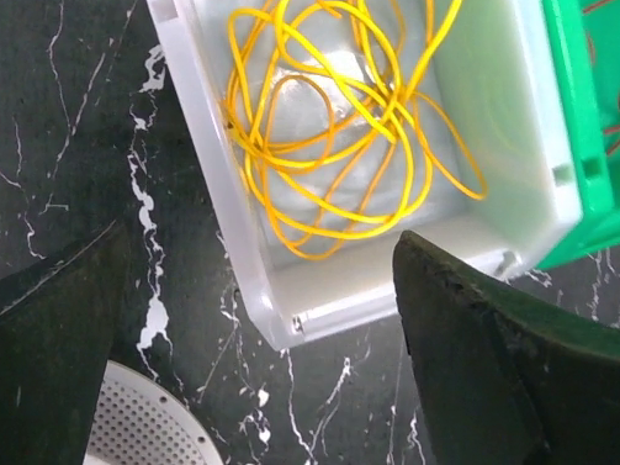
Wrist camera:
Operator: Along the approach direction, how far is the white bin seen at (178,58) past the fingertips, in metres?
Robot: around 0.052 metres
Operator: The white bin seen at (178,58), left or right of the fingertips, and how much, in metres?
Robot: 0.025 metres left
